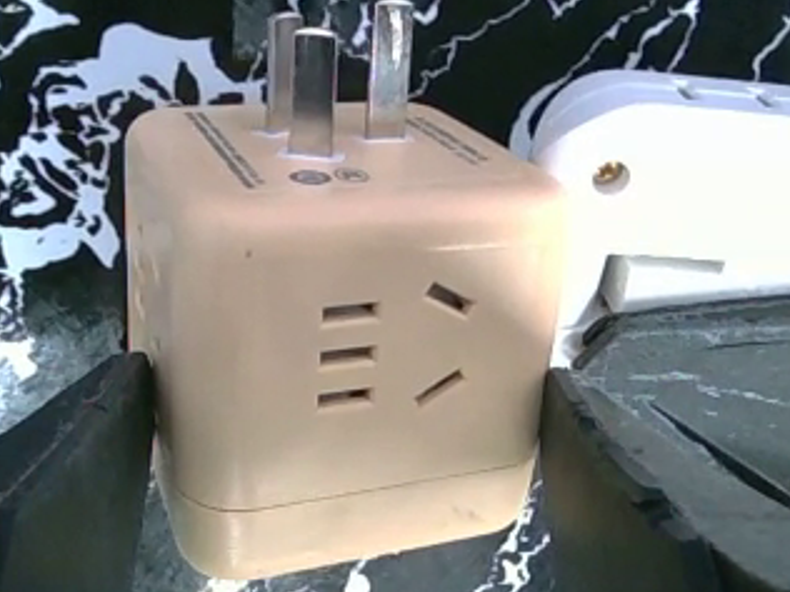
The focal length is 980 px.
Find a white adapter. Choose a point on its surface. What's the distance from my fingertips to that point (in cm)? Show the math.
Where the fingertips would meet: at (348, 395), depth ~ 14.9 cm
White adapter: at (716, 191), depth ~ 14.7 cm
Forward = object depth - fingertip depth = 14.7 - 14.9 = -0.2 cm
Right of the fingertips ~ 5.5 cm
Down from the fingertips ~ -3.1 cm
Distance = sqrt(forward**2 + right**2 + down**2) = sqrt((-0.2)**2 + 5.5**2 + (-3.1)**2) = 6.3 cm
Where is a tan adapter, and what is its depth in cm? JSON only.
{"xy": [348, 266], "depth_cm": 12.4}
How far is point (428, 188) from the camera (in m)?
0.129
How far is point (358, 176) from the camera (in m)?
0.130
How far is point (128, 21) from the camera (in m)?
0.161
